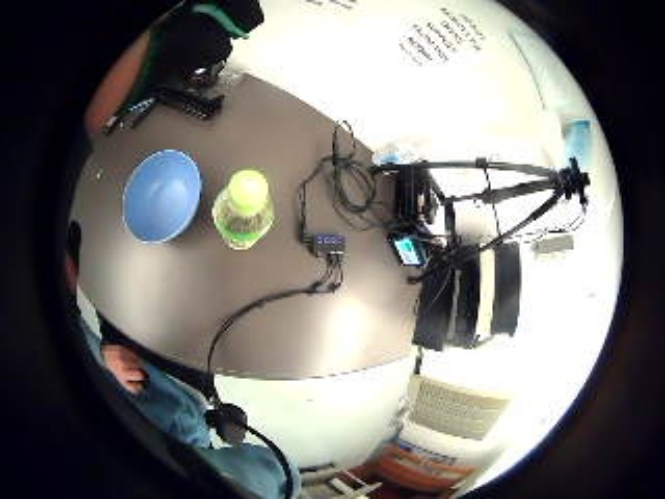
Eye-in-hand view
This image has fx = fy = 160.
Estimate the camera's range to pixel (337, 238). 37.2 centimetres
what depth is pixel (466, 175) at 46.8 centimetres
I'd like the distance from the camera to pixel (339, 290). 38.9 centimetres
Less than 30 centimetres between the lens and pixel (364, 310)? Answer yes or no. no
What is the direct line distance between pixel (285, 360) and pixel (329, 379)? 150.9 centimetres
